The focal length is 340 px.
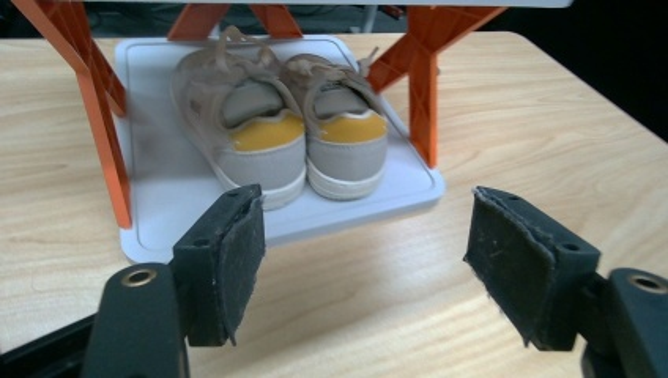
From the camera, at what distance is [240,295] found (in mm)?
77

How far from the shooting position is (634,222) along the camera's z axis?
0.32 m

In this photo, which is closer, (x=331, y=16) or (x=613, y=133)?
(x=613, y=133)

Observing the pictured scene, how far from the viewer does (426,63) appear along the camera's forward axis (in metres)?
0.28

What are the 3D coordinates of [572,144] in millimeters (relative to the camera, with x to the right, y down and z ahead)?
(270, -51, 384)

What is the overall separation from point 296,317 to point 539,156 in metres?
0.30

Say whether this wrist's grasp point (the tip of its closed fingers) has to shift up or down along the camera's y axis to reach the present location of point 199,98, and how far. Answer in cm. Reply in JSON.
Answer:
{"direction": "up", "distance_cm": 6.9}

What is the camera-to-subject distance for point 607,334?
0.194ft

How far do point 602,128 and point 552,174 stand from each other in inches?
5.90

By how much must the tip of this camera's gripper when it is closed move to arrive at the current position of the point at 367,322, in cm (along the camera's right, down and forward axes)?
(1.1, 7.6, 10.0)

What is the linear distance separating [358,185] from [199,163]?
0.399ft

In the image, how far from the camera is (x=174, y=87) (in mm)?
267

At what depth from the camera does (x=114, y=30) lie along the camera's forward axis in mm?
1444

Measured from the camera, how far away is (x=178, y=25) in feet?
1.14

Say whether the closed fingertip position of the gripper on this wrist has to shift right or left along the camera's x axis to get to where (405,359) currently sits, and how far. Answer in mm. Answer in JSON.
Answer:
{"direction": "right", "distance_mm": 33}

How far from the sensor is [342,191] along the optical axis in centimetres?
24.4

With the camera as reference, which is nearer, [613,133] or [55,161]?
[55,161]

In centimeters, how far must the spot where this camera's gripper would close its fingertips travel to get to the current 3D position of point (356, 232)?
14.4

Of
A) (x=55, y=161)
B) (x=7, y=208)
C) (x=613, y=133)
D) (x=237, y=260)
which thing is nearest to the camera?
(x=237, y=260)

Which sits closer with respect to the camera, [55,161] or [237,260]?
[237,260]

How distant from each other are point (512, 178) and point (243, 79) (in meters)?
0.26

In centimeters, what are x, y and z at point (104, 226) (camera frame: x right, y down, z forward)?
(-15.0, 2.4, 22.2)

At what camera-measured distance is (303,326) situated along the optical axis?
0.20m

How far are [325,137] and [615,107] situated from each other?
460mm

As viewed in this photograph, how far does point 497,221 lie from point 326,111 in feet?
0.52

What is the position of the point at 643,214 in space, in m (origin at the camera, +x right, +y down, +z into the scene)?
(0.298, 0.025, 0.327)

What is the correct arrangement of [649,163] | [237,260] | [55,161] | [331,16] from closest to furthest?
[237,260]
[55,161]
[649,163]
[331,16]
